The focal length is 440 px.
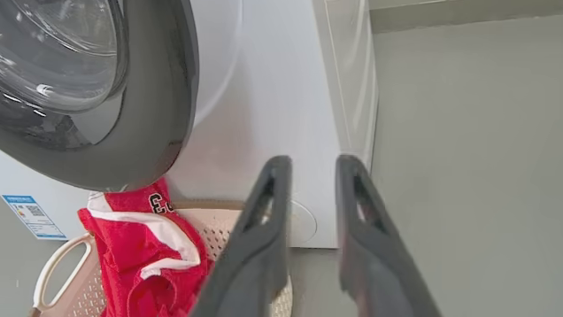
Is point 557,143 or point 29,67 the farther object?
point 557,143

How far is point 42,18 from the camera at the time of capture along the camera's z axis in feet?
1.778

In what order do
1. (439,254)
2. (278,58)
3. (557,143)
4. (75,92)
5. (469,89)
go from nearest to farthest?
(278,58) < (75,92) < (439,254) < (557,143) < (469,89)

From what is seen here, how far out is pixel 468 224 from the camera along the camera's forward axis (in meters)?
0.687

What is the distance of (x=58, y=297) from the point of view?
23.19 inches

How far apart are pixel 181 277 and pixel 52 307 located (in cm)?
16.3

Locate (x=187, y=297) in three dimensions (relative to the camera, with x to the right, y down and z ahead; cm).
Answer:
(-13.1, 18.9, 60.7)

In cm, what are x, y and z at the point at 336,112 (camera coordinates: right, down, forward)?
(6.5, -5.6, 52.3)

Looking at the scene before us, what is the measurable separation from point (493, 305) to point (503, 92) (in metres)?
0.533

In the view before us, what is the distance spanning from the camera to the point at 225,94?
523 mm

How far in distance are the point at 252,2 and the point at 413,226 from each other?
45.5cm

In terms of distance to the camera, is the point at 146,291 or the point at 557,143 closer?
the point at 146,291

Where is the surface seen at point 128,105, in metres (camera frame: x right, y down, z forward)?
(-0.179, -0.062, 0.506)

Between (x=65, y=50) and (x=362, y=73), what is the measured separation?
0.455 m

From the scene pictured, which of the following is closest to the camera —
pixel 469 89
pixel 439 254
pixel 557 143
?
pixel 439 254

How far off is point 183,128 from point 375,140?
506mm

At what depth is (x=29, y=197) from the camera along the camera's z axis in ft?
2.537

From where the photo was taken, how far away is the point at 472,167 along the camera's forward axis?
78.0 cm

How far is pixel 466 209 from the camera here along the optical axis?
2.329 ft

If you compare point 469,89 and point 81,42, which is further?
point 469,89

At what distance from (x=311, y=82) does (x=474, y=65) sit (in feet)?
2.386

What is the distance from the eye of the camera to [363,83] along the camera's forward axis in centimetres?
75.9

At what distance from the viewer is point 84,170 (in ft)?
1.928
